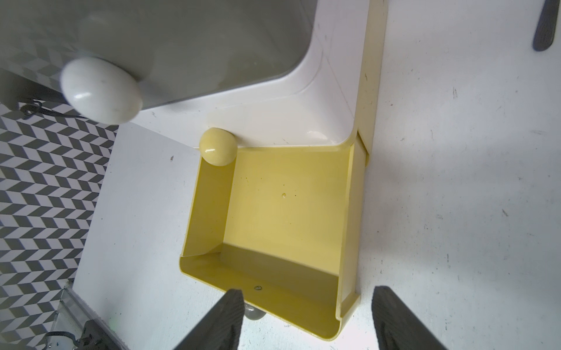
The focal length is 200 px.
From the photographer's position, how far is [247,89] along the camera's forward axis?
0.095m

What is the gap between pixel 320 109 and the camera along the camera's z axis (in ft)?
0.351

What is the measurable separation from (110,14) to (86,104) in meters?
0.043

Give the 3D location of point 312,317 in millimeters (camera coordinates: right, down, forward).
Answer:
(16, 108, 167)

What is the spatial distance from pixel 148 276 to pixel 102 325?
0.487 feet

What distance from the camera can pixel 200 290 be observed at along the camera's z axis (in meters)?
0.276

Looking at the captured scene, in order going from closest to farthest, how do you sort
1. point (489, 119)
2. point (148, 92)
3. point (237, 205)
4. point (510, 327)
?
point (148, 92)
point (510, 327)
point (489, 119)
point (237, 205)

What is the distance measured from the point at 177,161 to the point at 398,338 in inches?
15.71

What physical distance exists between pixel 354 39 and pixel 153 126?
0.569 feet

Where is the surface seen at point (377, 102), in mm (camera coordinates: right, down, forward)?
(90, -79, 209)

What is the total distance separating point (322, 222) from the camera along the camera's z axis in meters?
0.209

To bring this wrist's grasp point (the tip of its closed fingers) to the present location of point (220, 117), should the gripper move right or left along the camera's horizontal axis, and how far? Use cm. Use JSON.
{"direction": "left", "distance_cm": 5.4}

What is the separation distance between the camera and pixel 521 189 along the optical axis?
14.6cm

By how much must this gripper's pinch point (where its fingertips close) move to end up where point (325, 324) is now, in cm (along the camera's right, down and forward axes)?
(2.1, 5.7, 6.5)

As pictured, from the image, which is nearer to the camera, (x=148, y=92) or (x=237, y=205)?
(x=148, y=92)

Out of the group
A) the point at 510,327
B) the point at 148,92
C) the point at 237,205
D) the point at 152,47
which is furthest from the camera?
the point at 237,205

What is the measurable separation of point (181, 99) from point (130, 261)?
0.408m

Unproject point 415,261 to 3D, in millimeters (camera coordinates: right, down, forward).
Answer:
(105, 63, 168)

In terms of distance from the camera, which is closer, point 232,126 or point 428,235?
point 232,126

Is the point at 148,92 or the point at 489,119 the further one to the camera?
the point at 489,119

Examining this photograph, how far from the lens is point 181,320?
0.283 meters

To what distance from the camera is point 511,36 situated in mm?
168

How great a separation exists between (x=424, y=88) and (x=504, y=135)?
0.242 ft

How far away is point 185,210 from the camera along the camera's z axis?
32.7 cm

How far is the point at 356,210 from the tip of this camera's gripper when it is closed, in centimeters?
9.5

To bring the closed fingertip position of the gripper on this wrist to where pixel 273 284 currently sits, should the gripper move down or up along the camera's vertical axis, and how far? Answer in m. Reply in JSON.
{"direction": "down", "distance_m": 0.057}

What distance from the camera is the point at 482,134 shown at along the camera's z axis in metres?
0.163
